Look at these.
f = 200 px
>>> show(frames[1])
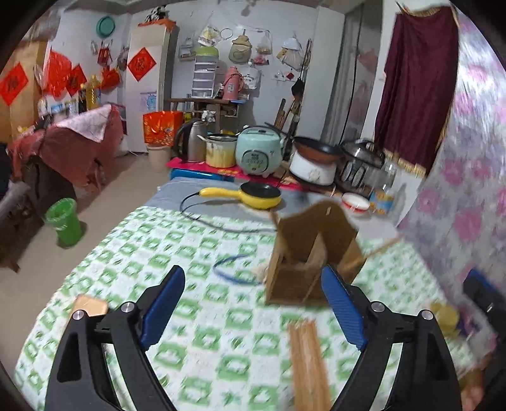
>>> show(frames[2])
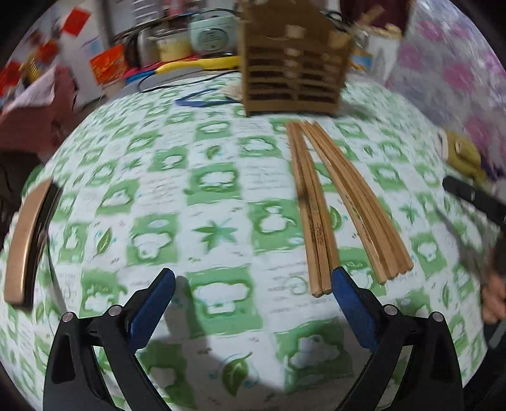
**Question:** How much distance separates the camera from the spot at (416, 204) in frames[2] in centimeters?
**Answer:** About 15.7 cm

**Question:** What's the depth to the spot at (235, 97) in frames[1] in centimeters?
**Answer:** About 173.7 cm

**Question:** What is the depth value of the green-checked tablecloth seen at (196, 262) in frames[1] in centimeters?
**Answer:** About 39.6 cm

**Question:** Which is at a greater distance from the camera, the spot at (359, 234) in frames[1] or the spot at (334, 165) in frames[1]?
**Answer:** The spot at (334, 165) in frames[1]

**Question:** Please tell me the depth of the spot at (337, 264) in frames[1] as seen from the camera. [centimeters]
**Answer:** About 33.8 cm

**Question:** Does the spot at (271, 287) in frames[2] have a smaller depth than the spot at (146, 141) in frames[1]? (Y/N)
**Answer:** Y

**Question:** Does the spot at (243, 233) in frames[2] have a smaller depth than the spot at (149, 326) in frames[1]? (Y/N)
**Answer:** N

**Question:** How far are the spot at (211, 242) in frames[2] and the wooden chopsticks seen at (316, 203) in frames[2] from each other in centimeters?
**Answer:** About 8.8 cm

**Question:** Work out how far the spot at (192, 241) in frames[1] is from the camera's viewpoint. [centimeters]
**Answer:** About 45.4 cm

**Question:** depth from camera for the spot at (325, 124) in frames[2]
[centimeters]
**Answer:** About 23.7 cm

